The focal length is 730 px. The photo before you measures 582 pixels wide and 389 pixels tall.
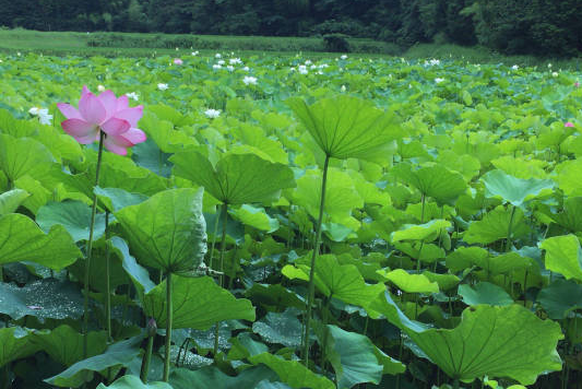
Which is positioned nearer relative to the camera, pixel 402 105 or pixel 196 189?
pixel 196 189

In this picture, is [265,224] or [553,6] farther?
[553,6]

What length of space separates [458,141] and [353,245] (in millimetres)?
847

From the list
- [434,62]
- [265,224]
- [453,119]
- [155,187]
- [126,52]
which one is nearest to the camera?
[155,187]

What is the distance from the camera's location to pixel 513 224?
182 cm

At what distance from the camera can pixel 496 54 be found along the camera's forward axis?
23.4 metres

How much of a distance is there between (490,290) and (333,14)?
39.6 m

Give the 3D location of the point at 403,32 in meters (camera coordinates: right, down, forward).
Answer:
(5.16, -7.38, 33.83)

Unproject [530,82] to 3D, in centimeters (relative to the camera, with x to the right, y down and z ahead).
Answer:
(233, -108, 713)

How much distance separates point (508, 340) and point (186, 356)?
1.97 ft

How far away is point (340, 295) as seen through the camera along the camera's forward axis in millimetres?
1360

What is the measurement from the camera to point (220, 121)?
296cm

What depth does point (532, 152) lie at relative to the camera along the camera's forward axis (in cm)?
301

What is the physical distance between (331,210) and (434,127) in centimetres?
264

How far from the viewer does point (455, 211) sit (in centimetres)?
202

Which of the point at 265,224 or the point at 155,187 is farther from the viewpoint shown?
the point at 265,224

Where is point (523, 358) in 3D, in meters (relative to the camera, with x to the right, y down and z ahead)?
(0.28, 0.19, 0.84)

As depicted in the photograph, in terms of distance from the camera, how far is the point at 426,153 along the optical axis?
2370 mm

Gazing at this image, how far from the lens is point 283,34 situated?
133ft

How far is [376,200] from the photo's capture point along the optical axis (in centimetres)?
181

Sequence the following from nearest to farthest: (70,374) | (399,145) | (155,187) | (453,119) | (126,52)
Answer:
(70,374) < (155,187) < (399,145) < (453,119) < (126,52)

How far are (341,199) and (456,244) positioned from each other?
697 mm

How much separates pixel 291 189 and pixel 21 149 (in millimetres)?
569
